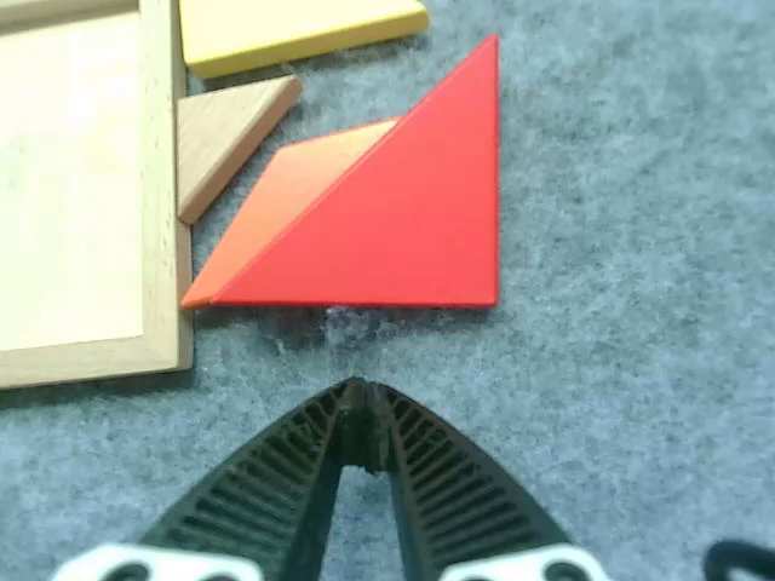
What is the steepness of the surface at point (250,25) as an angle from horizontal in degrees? 3
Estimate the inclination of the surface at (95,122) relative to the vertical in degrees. 88
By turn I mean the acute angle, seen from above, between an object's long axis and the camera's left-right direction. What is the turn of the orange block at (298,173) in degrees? 45
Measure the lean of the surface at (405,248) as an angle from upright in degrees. 80
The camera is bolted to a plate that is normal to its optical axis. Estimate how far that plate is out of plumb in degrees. 77
